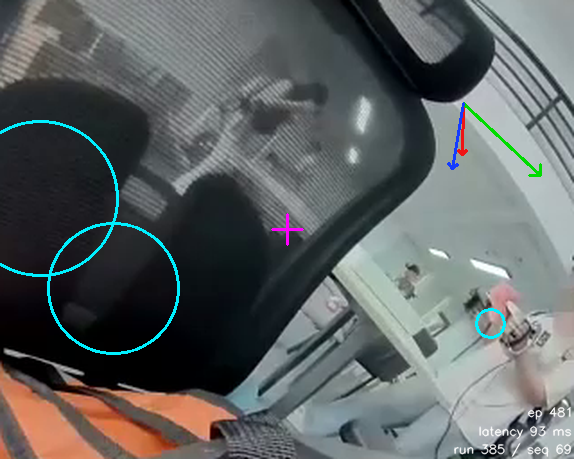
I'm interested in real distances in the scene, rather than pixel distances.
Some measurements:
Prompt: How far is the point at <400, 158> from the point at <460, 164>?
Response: 335 cm.

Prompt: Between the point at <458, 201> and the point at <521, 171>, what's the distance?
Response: 138 cm.

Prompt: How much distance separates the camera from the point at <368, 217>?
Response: 34 cm.

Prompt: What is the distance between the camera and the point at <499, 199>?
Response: 273 cm.

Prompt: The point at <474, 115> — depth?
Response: 225 cm.

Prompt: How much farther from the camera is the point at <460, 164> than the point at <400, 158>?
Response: 265 cm.

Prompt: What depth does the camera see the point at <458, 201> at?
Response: 354 cm.

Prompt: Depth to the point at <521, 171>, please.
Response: 218 cm.

